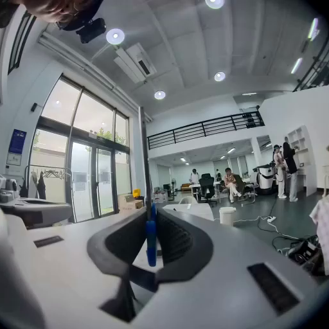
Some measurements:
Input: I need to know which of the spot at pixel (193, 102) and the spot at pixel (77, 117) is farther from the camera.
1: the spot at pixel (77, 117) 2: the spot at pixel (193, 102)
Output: 2: the spot at pixel (193, 102)
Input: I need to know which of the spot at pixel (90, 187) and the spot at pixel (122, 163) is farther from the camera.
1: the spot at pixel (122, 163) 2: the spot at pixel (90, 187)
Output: 1: the spot at pixel (122, 163)
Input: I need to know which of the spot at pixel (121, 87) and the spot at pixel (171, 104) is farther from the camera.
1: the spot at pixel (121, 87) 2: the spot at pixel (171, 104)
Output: 2: the spot at pixel (171, 104)
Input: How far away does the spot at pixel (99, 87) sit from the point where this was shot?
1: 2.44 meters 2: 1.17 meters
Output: 1: 2.44 meters
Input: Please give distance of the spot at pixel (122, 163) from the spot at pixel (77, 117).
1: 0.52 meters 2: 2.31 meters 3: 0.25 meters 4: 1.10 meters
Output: 2: 2.31 meters
